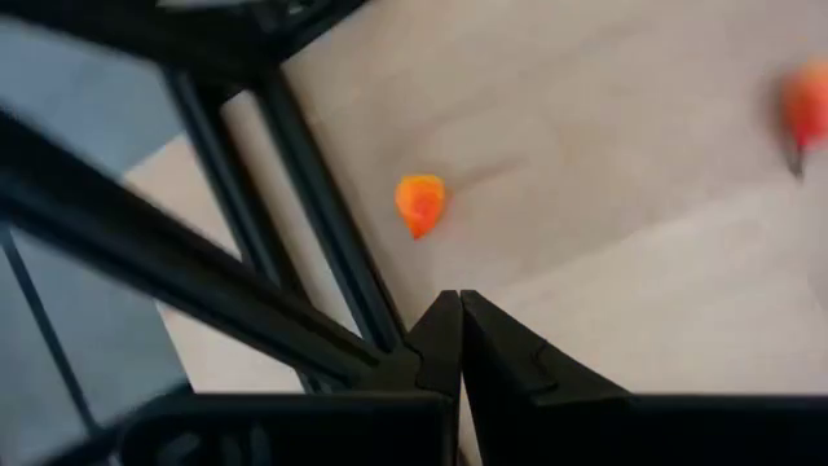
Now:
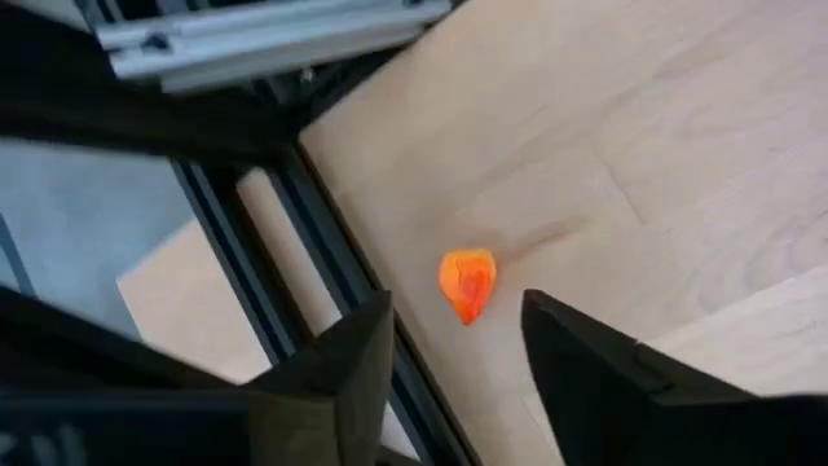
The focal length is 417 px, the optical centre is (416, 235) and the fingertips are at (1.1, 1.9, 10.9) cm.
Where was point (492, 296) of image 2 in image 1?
[440, 218]
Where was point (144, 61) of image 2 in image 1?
out of view
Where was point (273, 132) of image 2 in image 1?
[258, 59]
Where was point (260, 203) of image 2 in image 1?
[243, 123]
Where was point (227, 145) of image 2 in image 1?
[216, 60]
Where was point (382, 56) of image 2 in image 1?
out of view
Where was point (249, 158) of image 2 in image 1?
[235, 77]
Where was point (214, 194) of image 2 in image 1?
[201, 110]
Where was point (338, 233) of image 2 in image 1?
[312, 154]
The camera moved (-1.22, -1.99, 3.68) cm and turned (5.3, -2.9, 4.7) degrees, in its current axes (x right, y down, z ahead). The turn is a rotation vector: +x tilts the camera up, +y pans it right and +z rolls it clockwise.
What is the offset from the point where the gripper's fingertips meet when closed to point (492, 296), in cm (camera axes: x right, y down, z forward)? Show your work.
Same point in image 1: (440, 218)
Lens distortion: small
With the camera's turn undone = (440, 218) rotated by (-5.3, 2.9, -4.7) degrees = (461, 254)
Parallax in y = 254 - 296 = -42 px
Pixels from centre = 254 - 235 = 19 px
Depth = (focal length * move down - pixels from centre * move ahead) / parallax = (417 * (-1.99) - 19 * 3.68) / (-42) = (-829.83 - 69.92) / (-42) = -899.75 / (-42) = 21.4 cm
Right of the camera = (x - centre x) * depth / focal length = (492 - 416) * 21.4 / 417 = 3.9 cm
Down from the camera = (y - centre y) * depth / focal length = (296 - 235) * 21.4 / 417 = 3.1 cm
Offset = (right, down, depth) - fingertips = (3.9, 3.1, 21.4) - (1.1, 1.9, 10.9) = (2.8, 1.2, 10.5) cm
Between the fingers? no
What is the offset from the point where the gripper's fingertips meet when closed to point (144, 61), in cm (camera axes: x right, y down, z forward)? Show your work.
Same point in image 1: out of view, so can't triangulate
Estimated depth ≈ 15.4 cm
Right of the camera ≈ -10.2 cm
Down from the camera ≈ -6.5 cm
Offset = (right, down, depth) - fingertips = (-10.2, -6.5, 15.4) - (1.1, 1.9, 10.9) = (-11.3, -8.4, 4.5) cm
Between the fingers? no
